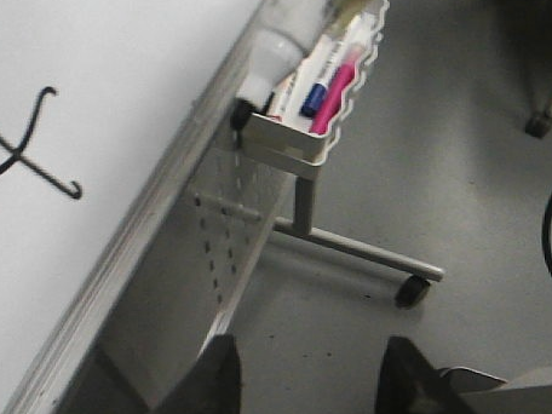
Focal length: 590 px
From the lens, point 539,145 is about 136.2 centimetres away.
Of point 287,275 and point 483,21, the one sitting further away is point 483,21.
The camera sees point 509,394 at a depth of 74.0 centimetres.
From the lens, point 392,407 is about 9.9 centimetres away.
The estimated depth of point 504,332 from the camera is 114.0 centimetres.
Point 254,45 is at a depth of 15.0 centimetres.
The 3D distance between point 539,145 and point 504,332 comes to 47.6 centimetres.
